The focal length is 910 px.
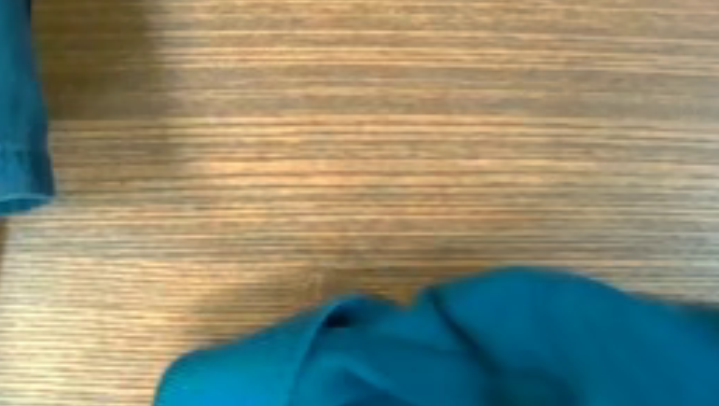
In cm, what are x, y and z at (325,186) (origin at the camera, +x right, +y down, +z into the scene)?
(-1.1, -0.5, 27.5)

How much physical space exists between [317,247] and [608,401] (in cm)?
9.2

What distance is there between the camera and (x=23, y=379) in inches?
10.32

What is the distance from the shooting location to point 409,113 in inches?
10.97

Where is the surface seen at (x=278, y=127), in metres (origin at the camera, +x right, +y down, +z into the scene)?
(-0.025, -0.022, 0.272)

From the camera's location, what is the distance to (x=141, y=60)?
0.26 m

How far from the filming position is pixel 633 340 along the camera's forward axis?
0.27 metres

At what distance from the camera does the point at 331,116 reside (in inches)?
10.81

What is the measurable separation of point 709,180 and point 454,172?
3.08 inches

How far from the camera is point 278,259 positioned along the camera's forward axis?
27.4 cm

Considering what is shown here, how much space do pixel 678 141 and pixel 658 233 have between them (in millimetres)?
28

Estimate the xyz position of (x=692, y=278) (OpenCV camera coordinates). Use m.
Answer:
(0.100, 0.023, 0.297)

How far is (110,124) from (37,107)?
0.221 feet

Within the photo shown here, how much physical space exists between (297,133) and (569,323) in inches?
3.71

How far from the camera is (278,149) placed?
27.2 centimetres

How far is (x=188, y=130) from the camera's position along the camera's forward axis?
26.7 centimetres

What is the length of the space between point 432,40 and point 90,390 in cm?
14.7

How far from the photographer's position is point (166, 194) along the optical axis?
26.7 centimetres

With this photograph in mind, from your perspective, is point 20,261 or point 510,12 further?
point 510,12
